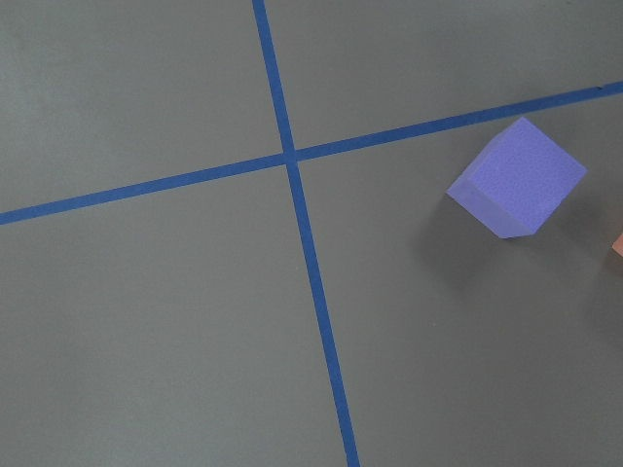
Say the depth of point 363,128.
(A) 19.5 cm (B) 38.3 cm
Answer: B
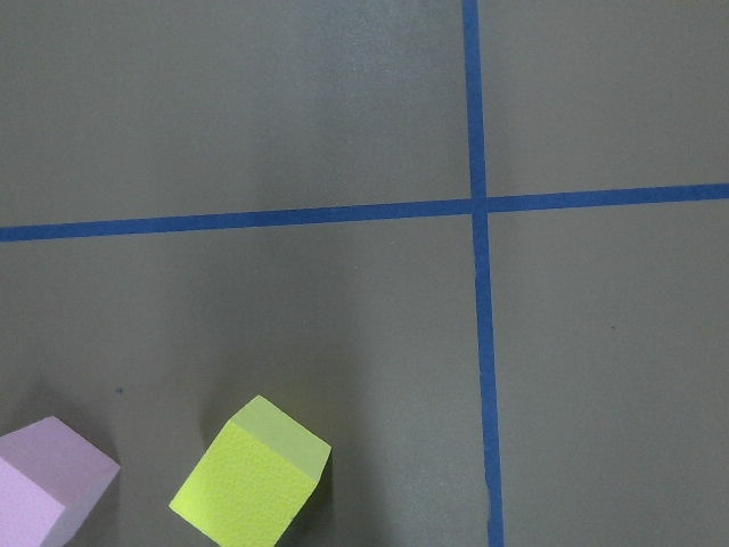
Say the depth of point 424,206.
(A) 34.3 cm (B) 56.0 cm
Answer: A
